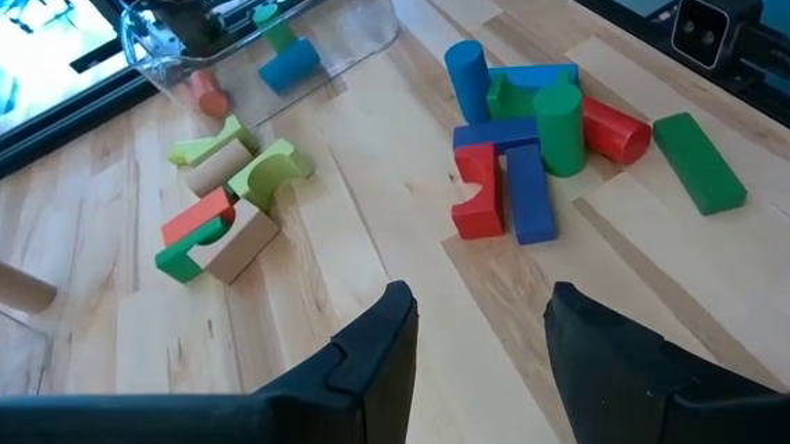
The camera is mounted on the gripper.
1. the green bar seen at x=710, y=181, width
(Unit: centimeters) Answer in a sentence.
A gripper closing on the green bar seen at x=710, y=181 needs an opening of about 2.6 cm.
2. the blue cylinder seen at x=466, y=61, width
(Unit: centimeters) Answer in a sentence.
A gripper closing on the blue cylinder seen at x=466, y=61 needs an opening of about 2.7 cm.
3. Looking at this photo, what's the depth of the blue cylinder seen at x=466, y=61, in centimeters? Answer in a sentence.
The blue cylinder seen at x=466, y=61 is at a depth of 32.7 cm.
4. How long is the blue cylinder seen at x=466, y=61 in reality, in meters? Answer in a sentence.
The true length of the blue cylinder seen at x=466, y=61, not its pixel size, is 0.062 m.
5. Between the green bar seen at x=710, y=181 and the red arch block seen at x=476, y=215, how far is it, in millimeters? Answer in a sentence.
A string stretched from the red arch block seen at x=476, y=215 to the green bar seen at x=710, y=181 would measure 141 mm.
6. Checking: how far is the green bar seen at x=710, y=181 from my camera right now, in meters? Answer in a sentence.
The z-distance from the camera to the green bar seen at x=710, y=181 is 0.268 m.
